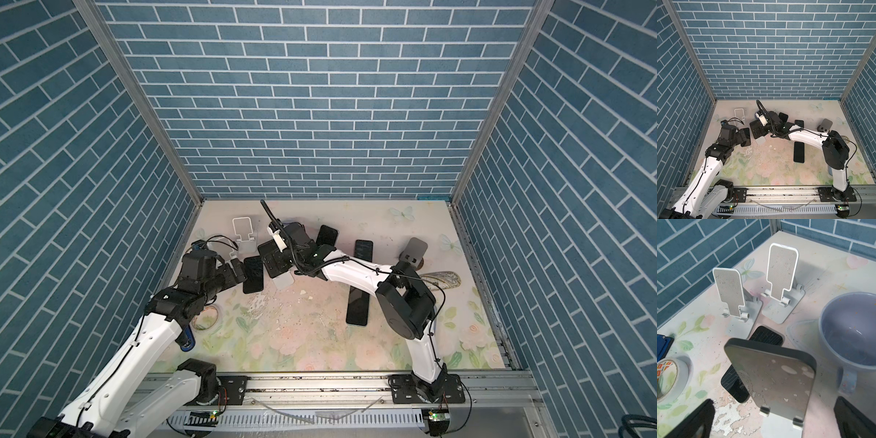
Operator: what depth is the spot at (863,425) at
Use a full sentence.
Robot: The image puts the spot at (863,425) at a depth of 6.1 centimetres.
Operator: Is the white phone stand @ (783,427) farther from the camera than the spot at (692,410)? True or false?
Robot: False.
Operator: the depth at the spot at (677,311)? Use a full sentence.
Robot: The distance between the lens and the spot at (677,311) is 45.4 centimetres.
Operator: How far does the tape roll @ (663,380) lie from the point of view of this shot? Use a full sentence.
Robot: The image puts the tape roll @ (663,380) at a depth of 30.4 centimetres.
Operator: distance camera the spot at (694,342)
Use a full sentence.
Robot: From the viewpoint of this photo, the spot at (694,342) is 33.8 centimetres away.
